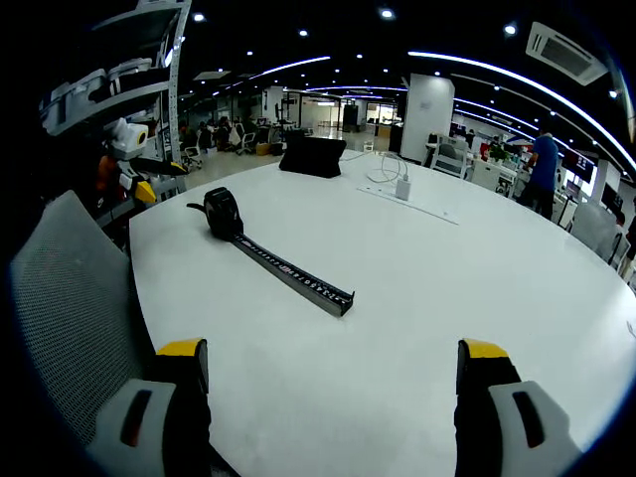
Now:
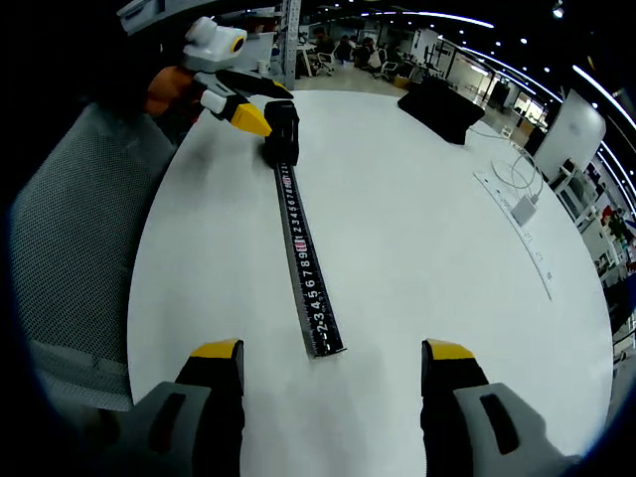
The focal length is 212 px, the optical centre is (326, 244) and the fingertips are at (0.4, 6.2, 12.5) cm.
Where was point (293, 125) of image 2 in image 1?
[234, 203]
